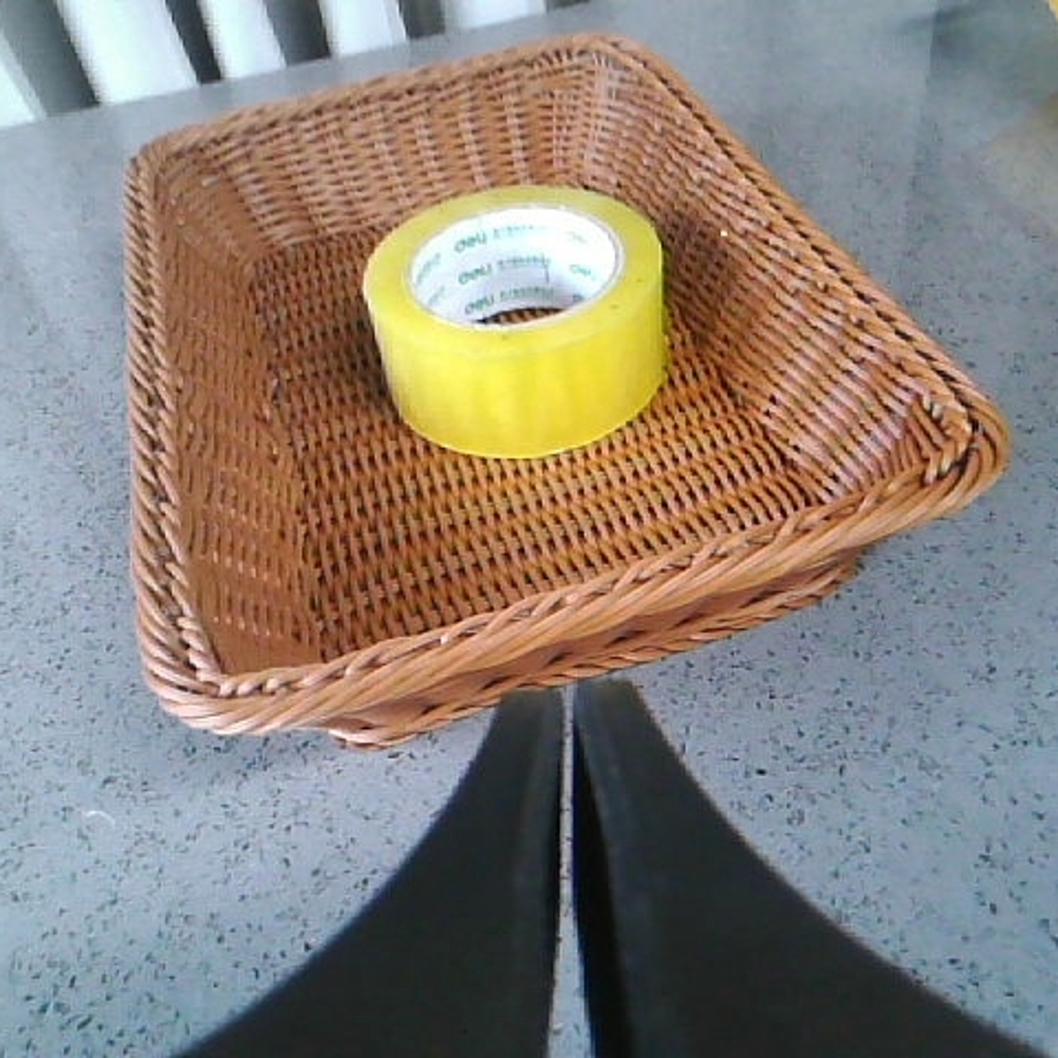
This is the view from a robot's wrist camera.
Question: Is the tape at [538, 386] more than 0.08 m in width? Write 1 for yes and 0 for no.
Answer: 1

